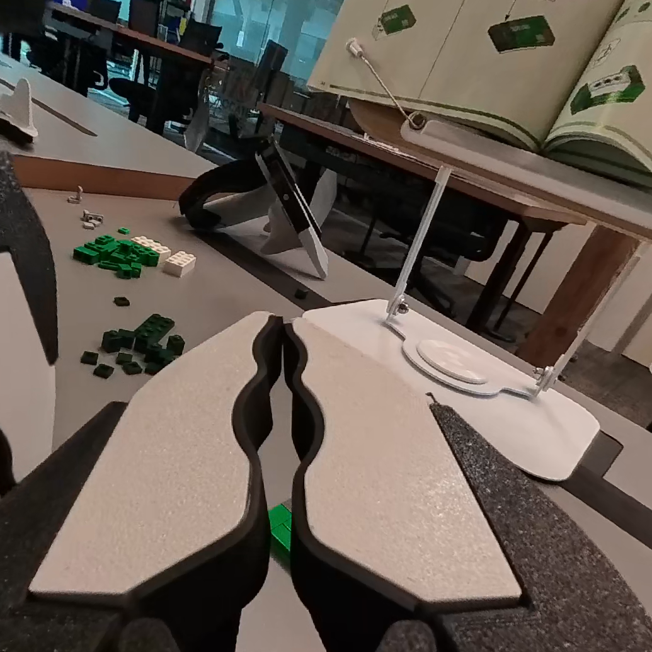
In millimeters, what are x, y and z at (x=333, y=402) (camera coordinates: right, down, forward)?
(1, 15, 95)

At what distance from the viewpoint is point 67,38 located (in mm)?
3590

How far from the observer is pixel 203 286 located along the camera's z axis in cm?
41.6

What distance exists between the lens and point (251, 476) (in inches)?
3.04

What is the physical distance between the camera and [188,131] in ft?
10.932

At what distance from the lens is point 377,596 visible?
2.50 inches

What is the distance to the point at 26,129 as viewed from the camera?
499mm

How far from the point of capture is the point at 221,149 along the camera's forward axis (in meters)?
5.047

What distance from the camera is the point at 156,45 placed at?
9.395 ft

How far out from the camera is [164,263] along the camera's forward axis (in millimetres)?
433
